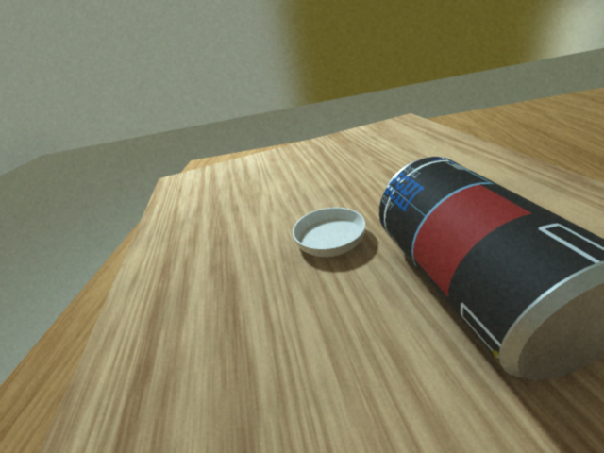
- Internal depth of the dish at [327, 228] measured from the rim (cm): 1.0
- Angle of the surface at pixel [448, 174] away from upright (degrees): 89
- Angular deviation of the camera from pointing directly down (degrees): 57
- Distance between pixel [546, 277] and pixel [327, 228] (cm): 16.9
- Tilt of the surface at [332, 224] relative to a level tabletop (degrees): 0
